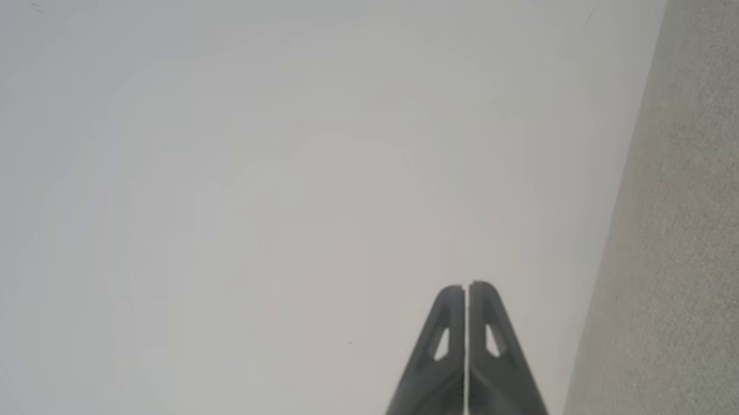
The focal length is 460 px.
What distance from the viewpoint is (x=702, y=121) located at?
0.799ft

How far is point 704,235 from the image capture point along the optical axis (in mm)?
236

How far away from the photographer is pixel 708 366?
22.6cm

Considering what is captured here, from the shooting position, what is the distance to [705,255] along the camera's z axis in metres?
0.235

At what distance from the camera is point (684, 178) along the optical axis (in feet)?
0.865

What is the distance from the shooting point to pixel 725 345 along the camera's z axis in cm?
21.1

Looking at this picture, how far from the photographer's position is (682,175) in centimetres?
26.6
